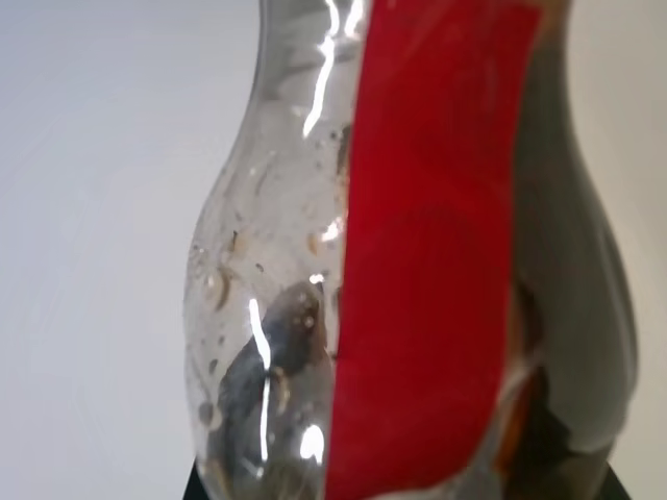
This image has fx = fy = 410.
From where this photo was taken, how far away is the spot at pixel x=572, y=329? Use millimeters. 174 millimeters or so.
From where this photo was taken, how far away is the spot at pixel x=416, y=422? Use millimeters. 112 millimeters or so.
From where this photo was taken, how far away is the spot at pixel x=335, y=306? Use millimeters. 170 millimeters or so.
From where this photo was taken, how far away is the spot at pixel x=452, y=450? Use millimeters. 97 millimeters or so.
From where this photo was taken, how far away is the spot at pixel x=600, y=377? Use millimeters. 170 millimeters or so.
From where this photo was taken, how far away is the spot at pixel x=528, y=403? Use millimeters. 142 millimeters or so.
